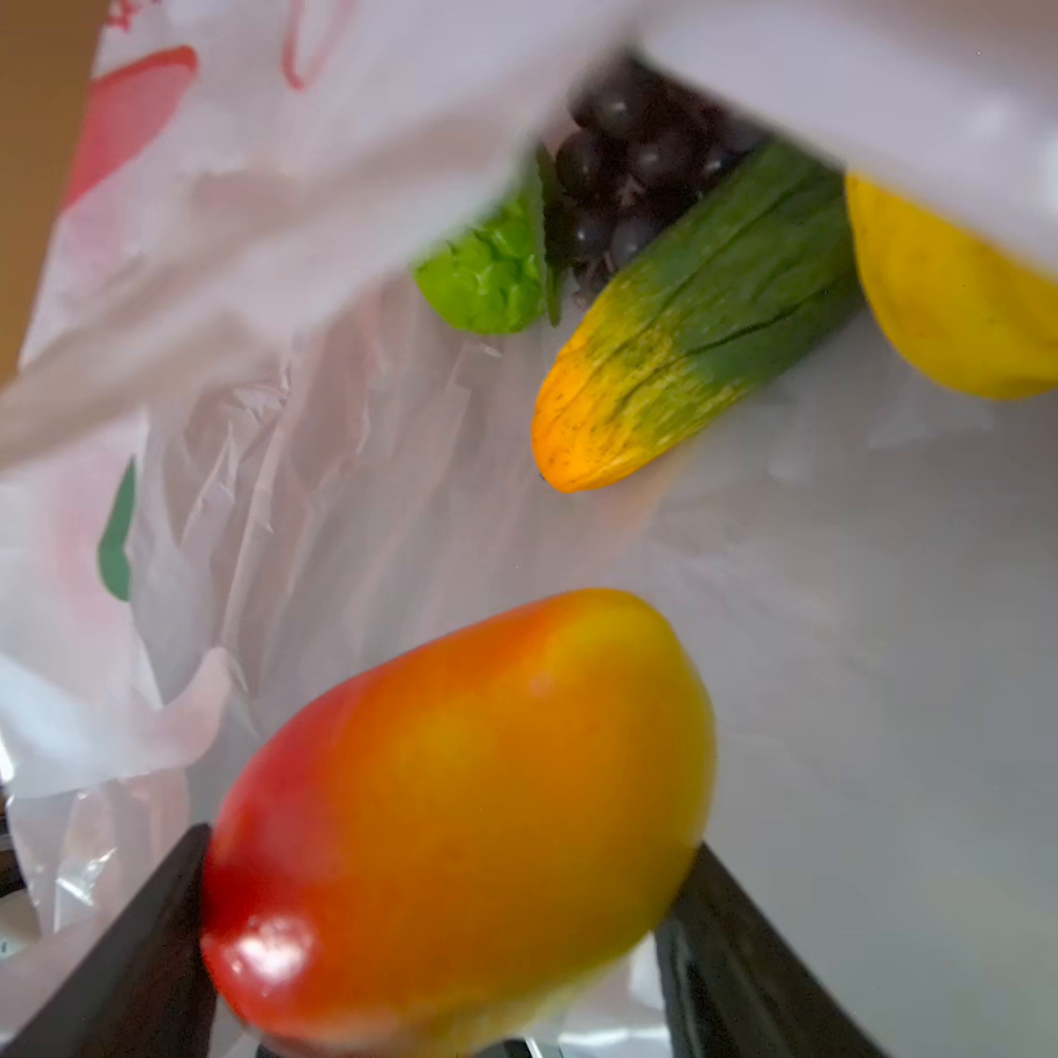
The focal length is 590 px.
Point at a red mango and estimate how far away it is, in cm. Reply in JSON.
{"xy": [458, 831], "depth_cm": 7.0}
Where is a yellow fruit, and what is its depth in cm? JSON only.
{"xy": [987, 324], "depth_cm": 8.3}
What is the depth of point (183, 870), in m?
0.081
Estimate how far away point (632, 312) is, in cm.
17.5
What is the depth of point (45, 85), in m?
0.339
